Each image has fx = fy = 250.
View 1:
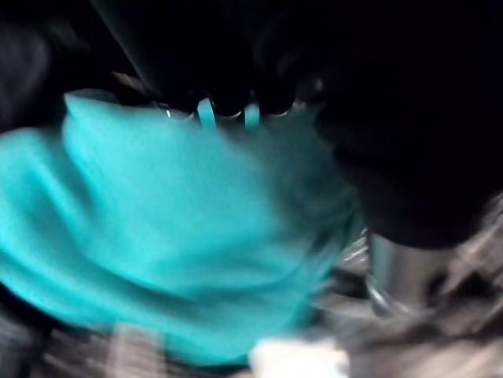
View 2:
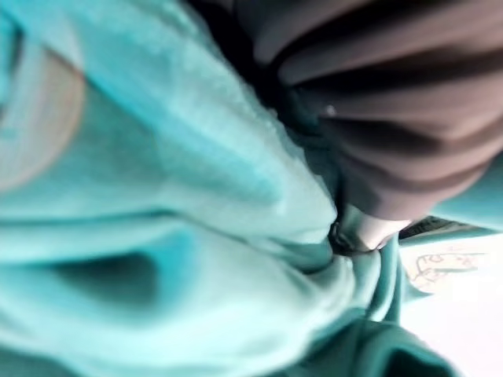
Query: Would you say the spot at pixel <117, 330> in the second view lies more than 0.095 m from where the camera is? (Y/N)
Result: N
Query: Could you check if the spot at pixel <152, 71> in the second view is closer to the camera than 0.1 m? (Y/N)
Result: Y
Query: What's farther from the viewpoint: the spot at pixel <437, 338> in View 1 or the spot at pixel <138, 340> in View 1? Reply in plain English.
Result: Comparing the spot at pixel <437, 338> in View 1 with the spot at pixel <138, 340> in View 1, the object at greater depth is the spot at pixel <437, 338> in View 1.
